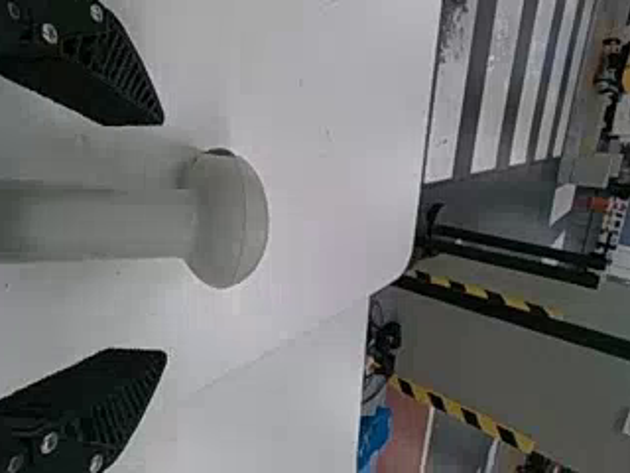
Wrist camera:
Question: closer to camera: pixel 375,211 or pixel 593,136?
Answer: Pixel 375,211 is closer to the camera.

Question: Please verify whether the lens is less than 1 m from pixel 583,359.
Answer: no

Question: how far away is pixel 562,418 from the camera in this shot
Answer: That's 1.92 m.

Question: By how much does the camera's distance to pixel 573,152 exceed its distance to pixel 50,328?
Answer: I'd say 5.42 m.

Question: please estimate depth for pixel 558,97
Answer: Its depth is about 4.49 m.

